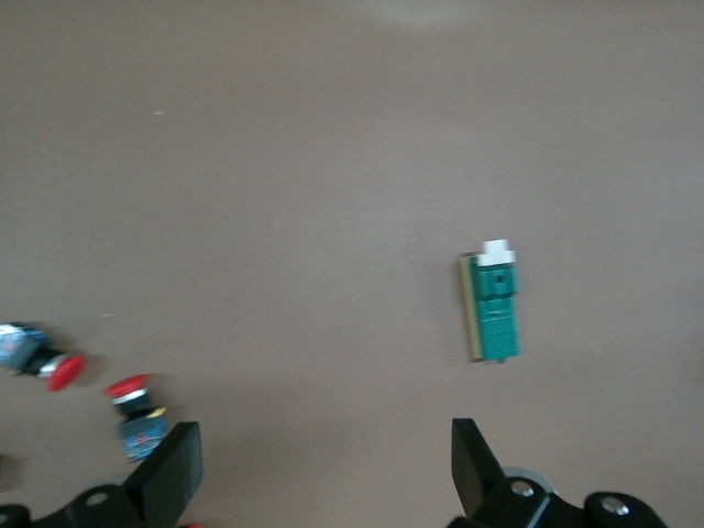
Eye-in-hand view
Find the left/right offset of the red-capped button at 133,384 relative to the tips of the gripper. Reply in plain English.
20.9 cm to the left, roughly.
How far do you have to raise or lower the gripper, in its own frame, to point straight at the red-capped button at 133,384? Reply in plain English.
The gripper should go 7.4 cm down.
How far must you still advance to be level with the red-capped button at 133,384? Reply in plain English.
24.8 cm more.
